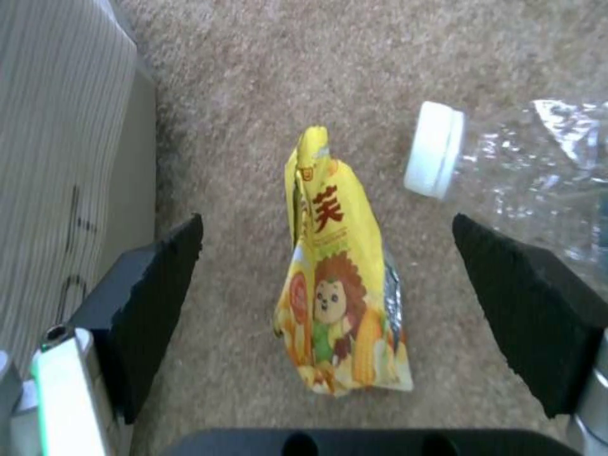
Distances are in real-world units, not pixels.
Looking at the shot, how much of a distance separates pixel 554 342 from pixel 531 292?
0.036ft

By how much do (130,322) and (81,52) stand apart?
108mm

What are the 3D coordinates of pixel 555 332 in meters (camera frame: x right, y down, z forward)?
(0.061, 0.019, 0.075)

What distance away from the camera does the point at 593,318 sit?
0.07 metres

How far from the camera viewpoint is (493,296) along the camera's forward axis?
0.324ft

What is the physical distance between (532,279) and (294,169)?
117mm

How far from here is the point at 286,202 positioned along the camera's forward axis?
7.52 inches

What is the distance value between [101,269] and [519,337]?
0.16 metres

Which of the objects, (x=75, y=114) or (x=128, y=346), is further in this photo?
(x=75, y=114)

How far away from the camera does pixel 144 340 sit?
0.08 m

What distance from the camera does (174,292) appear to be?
10.1 cm

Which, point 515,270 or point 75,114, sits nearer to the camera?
point 515,270

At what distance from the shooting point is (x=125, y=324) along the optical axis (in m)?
0.07

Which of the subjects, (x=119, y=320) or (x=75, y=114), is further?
(x=75, y=114)

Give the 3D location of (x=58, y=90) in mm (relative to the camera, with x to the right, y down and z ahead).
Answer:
(-98, -40, 124)

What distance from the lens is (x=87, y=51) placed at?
138 millimetres

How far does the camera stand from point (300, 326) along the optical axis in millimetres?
132

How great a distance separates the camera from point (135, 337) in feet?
0.26

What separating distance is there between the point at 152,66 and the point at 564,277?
10.67 inches

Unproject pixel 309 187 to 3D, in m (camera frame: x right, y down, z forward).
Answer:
(0.003, -0.016, 0.177)
